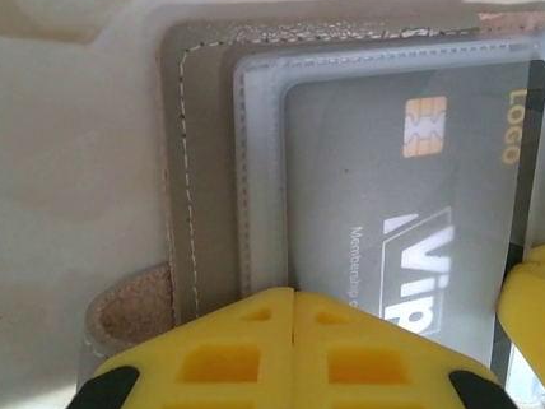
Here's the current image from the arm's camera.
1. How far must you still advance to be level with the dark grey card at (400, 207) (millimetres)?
9 mm
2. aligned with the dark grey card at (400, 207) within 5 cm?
Yes
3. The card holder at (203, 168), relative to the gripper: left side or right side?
Left
